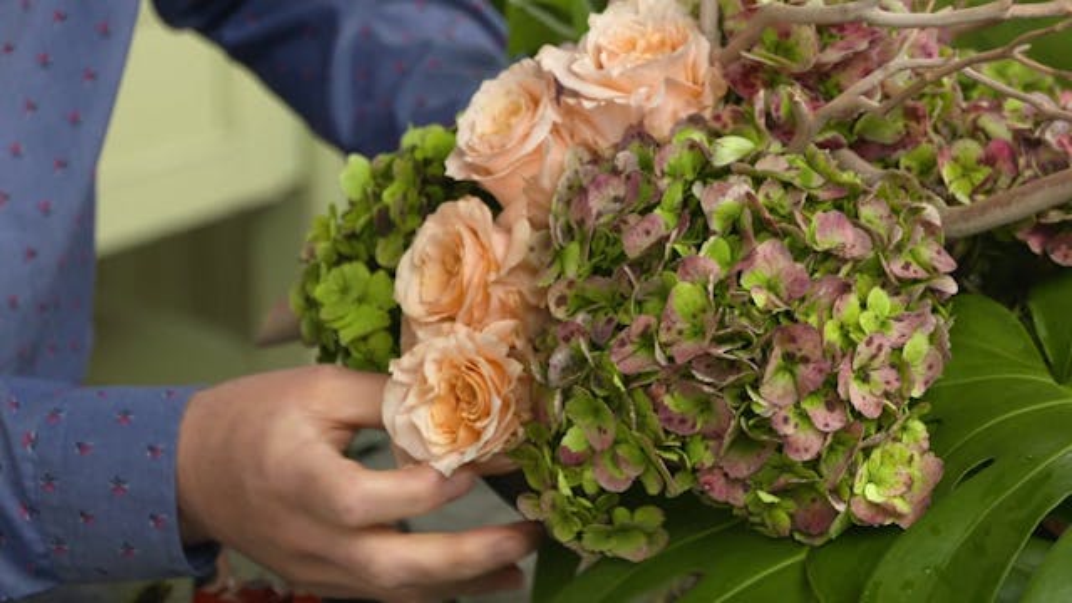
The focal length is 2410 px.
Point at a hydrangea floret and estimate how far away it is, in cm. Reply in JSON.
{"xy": [737, 342], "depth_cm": 90.2}
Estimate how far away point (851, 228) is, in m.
0.91
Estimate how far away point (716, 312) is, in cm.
89.9
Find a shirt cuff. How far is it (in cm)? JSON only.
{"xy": [111, 486], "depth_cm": 112.2}
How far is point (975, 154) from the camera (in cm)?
97.7
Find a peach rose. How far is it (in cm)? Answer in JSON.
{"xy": [513, 141], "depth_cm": 96.8}
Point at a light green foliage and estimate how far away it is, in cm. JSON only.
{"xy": [371, 248], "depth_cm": 103.8}
